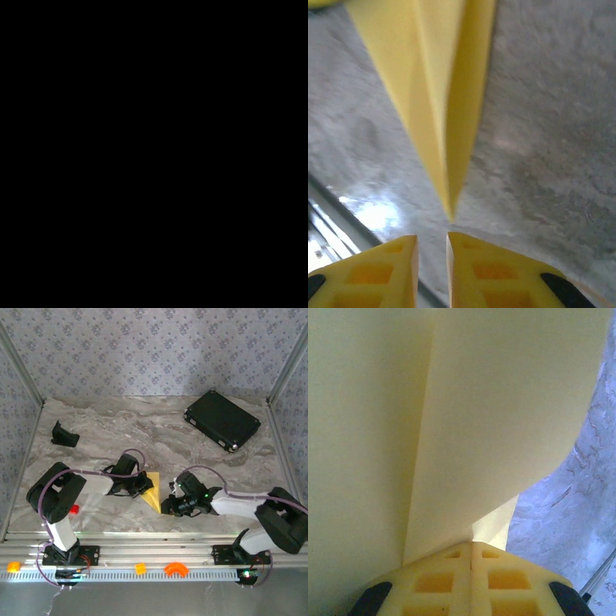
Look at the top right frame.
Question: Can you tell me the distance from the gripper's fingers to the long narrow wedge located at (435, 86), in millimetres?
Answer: 61 millimetres.

